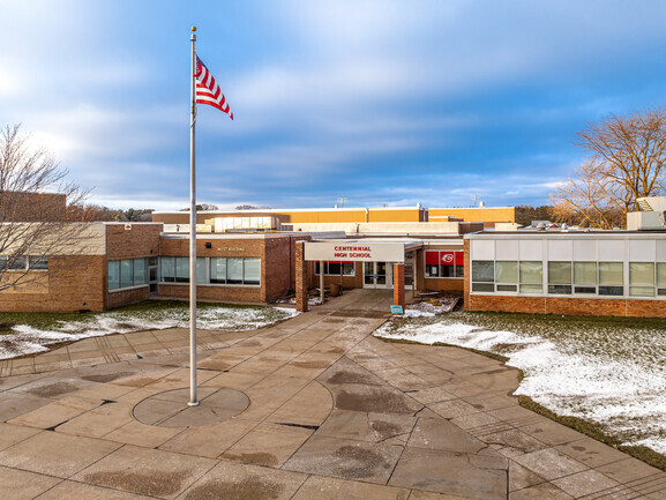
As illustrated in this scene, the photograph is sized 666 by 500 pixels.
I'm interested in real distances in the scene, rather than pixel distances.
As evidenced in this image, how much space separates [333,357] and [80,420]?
8.20 meters

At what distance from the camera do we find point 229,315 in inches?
955

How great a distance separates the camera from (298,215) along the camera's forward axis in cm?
6538

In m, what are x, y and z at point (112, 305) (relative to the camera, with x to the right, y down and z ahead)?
(-12.76, 3.21, 26.10)

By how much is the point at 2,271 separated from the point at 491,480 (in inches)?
875

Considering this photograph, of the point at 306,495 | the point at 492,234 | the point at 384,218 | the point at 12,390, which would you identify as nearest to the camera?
the point at 306,495

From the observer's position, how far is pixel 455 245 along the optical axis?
3199cm

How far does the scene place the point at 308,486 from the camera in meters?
7.56

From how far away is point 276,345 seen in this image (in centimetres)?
1790

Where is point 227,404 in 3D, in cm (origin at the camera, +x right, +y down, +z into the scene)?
(-267, 394, 1145)

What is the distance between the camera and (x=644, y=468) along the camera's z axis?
26.4ft

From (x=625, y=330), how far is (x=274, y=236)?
20.0 metres

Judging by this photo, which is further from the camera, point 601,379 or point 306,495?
point 601,379

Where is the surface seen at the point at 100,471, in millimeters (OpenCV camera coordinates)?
(-4155, 3972, 8080)

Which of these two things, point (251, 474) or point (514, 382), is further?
point (514, 382)

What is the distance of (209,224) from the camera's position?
34834 millimetres

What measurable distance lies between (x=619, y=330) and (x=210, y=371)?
17.0m

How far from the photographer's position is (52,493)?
735 centimetres

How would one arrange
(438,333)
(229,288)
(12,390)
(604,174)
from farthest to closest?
(604,174) > (229,288) > (438,333) > (12,390)

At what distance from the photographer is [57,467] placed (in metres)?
8.23

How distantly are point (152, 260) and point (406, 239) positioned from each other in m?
19.1

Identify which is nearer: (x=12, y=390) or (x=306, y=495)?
(x=306, y=495)

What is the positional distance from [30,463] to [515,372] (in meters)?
12.7
